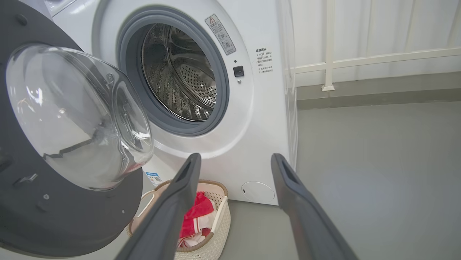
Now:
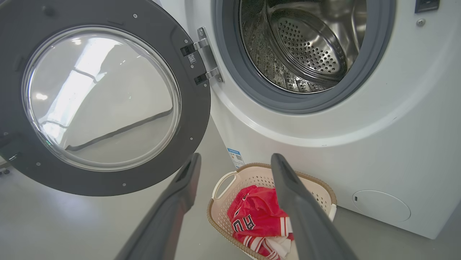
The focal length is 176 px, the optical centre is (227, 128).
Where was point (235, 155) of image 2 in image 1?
[153, 177]
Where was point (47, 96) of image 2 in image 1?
out of view
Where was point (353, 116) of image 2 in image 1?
[225, 133]
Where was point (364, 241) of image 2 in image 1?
[254, 221]
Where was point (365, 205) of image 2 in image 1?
[250, 194]
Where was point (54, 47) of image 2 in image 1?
out of view
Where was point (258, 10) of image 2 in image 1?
[162, 57]
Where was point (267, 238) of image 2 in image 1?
[183, 240]
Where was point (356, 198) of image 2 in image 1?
[243, 190]
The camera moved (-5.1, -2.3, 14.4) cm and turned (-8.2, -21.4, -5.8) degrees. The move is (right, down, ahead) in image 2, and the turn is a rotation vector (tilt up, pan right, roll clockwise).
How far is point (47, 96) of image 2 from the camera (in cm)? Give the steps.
Match in image 1: out of view, so can't triangulate
Depth ≈ 31.6 cm
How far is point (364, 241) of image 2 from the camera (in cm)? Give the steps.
Match in image 1: (254, 221)
Lens distortion: too large to triangulate
Depth ≈ 38.6 cm
